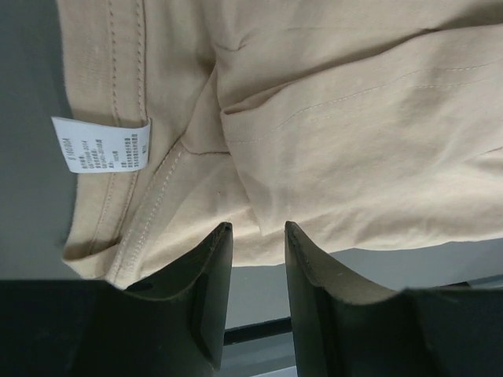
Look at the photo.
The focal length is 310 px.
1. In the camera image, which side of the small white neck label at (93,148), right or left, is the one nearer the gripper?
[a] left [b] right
b
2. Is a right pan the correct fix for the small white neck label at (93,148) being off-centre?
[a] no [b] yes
a
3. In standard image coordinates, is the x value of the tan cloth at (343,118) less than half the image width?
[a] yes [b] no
b
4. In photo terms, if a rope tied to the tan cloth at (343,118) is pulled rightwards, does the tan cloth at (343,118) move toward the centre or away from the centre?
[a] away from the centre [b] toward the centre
a
